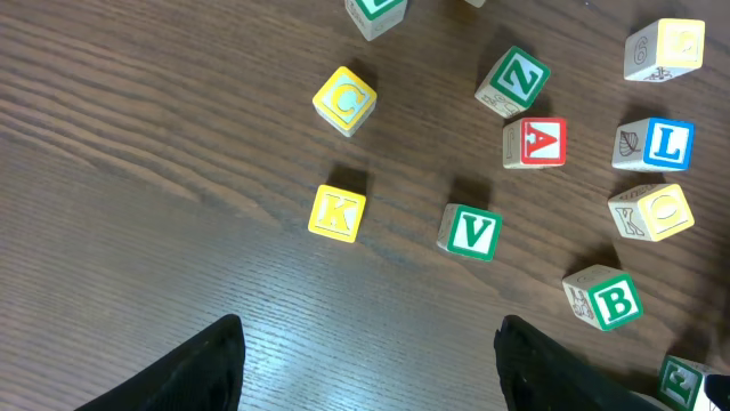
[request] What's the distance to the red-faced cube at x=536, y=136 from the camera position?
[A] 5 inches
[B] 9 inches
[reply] B
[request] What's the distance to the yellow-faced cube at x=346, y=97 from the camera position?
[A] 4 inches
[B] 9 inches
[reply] B
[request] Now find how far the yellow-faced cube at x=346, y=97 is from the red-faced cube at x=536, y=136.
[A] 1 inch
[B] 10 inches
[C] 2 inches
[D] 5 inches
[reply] D
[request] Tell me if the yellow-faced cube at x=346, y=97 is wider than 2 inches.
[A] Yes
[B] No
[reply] B
